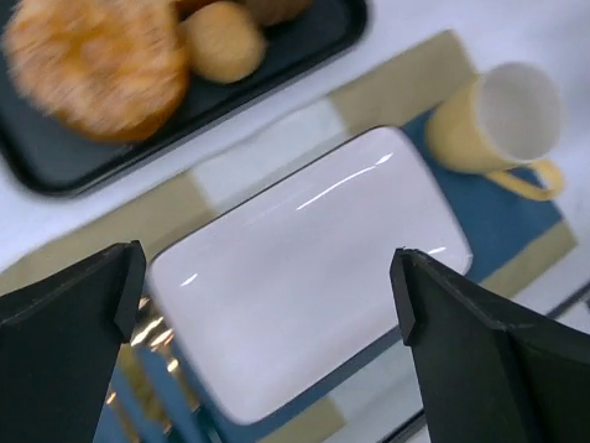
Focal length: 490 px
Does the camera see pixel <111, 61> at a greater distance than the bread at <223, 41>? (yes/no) No.
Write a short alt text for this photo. A robot gripper hovers over a table set with an empty white plate, a mug, some cutlery and a dark tray of baked-looking food.
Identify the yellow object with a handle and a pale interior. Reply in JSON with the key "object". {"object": "mug"}
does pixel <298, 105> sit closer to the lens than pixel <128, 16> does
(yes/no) No.
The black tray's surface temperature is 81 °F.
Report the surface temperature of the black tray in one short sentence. The black tray's surface temperature is 81 °F.
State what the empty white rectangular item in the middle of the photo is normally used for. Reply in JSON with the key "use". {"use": "serving or holding food"}
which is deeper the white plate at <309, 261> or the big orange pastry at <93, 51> The white plate.
